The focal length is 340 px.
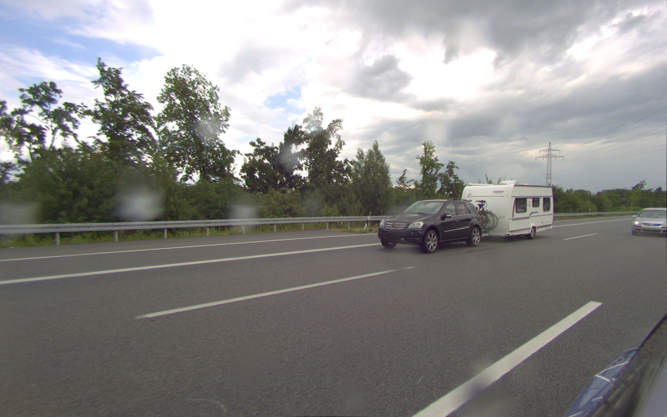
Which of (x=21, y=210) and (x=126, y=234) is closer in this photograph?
(x=21, y=210)

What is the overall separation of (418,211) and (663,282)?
663cm

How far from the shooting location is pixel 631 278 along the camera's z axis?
7.07 meters

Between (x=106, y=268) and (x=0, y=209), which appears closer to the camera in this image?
(x=106, y=268)

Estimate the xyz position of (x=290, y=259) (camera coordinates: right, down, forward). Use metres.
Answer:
(-1.04, 1.41, 9.20)

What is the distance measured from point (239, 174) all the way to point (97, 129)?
10.2 meters

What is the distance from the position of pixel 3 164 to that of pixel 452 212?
30769 mm

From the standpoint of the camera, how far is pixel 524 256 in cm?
1004

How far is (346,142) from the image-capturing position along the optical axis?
123 feet

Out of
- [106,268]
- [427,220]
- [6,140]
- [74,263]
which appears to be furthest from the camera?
[6,140]

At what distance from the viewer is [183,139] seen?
3273cm

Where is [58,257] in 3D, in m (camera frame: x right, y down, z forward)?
(-7.59, 1.42, 9.70)

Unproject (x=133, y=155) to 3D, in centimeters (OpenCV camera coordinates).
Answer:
(-1273, -304, 2243)

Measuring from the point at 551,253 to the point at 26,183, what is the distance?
69.0ft

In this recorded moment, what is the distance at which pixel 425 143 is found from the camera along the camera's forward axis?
1853 inches

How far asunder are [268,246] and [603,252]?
1096 centimetres

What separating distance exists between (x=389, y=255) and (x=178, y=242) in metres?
8.52

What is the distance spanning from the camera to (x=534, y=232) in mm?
16011

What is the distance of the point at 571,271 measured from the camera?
777 cm

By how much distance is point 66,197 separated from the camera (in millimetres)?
15879

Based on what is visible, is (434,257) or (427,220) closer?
(434,257)

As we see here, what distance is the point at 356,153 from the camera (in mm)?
29433

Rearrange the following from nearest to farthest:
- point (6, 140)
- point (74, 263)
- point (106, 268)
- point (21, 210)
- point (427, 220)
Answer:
point (106, 268) < point (74, 263) < point (427, 220) < point (21, 210) < point (6, 140)
